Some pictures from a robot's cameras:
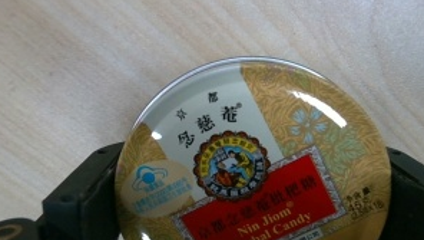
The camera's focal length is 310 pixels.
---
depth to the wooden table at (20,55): 9.5cm
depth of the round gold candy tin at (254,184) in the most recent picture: 6.7cm
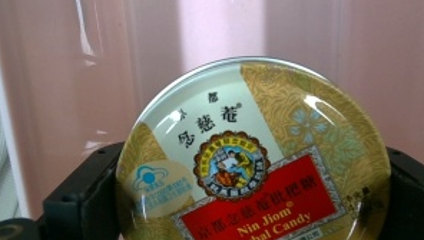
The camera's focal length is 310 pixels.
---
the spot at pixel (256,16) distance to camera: 20.8cm
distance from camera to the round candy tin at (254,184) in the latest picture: 6.7cm
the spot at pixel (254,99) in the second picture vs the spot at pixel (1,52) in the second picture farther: the spot at pixel (1,52) in the second picture
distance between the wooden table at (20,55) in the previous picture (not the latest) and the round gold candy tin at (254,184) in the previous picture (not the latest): 8.0cm
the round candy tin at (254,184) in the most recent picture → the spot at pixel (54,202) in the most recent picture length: 4.1cm
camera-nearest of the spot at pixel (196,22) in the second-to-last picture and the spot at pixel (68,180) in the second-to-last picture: the spot at pixel (68,180) in the second-to-last picture
